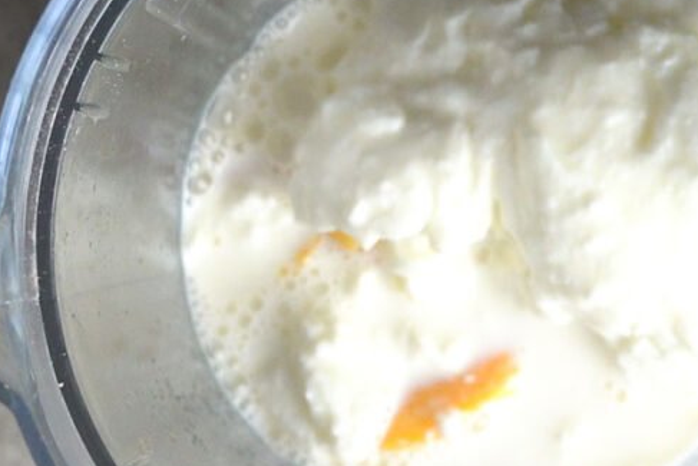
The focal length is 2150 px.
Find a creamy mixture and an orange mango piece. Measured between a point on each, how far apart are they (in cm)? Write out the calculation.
Creamy mixture: pixel (492, 230), depth ~ 36.9 cm
Orange mango piece: pixel (446, 402), depth ~ 37.4 cm
Gap across the image ~ 3.1 cm
Depth gap = 37.4 - 36.9 = 0.5 cm
Total distance = sqrt(gap across the image**2 + depth gap**2) = sqrt(3.1**2 + 0.5**2) = 3.1 cm
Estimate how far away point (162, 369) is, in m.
0.37
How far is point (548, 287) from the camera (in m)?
0.36
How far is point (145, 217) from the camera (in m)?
0.38
